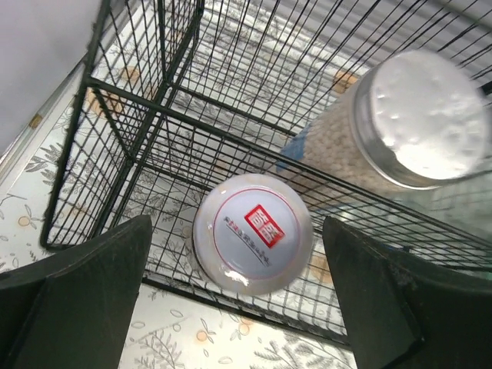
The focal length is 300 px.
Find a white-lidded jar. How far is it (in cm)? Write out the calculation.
Position in the image: (251, 245)
Endpoints: (193, 234), (313, 234)
Span in the image = 313 - 193 = 120 px
Real span ~ 6.1 cm
Distance from the camera = focal length * real span / span in the image = 300 * 6.1 / 120 = 15.2 cm
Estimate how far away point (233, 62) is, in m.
0.32
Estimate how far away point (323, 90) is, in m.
0.33
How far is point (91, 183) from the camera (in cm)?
26.4
